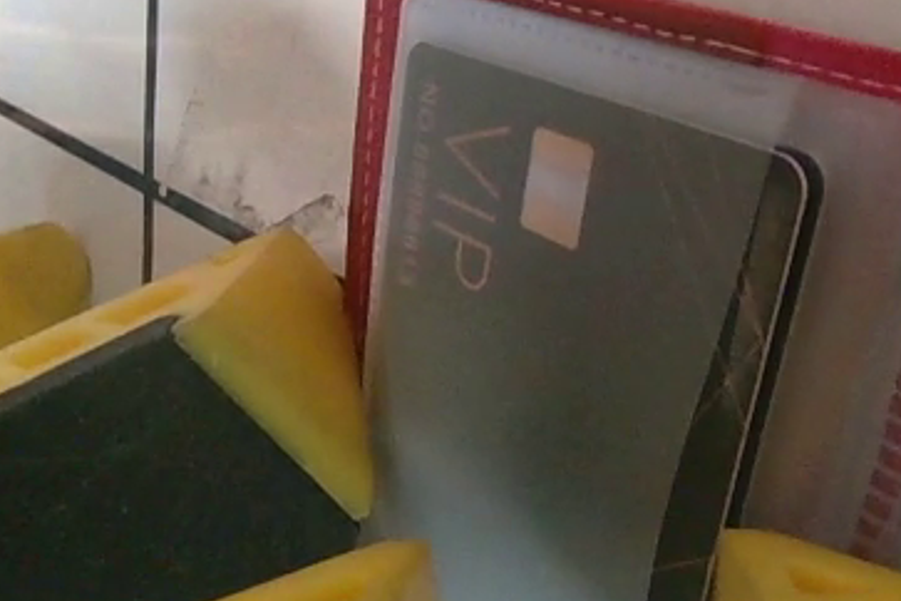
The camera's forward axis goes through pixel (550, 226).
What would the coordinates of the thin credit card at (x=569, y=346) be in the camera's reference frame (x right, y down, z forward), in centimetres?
(0.2, 1.3, 10.7)
